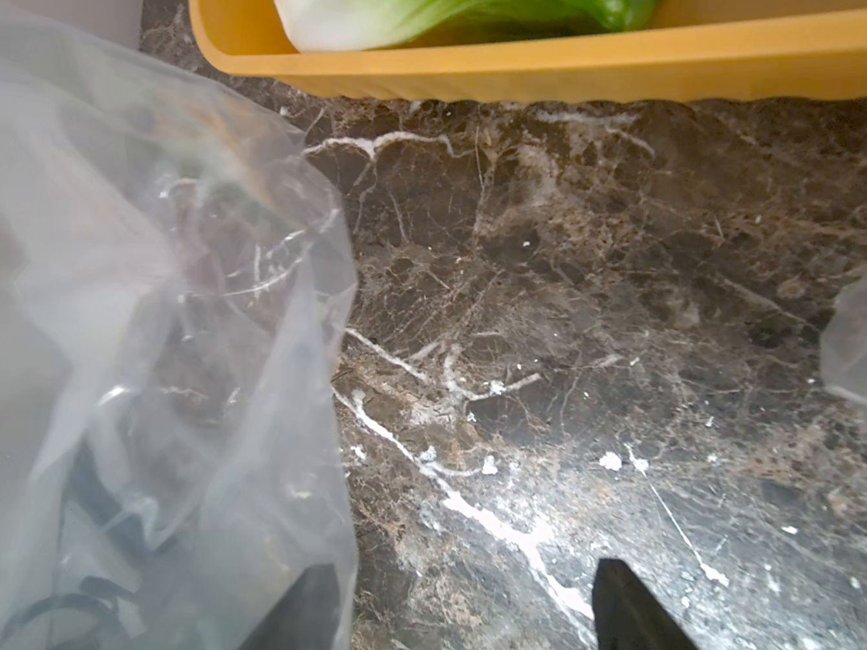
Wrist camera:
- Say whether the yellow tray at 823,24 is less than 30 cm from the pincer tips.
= yes
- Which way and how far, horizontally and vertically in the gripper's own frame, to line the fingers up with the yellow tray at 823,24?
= right by 8.5 cm / up by 10.4 cm
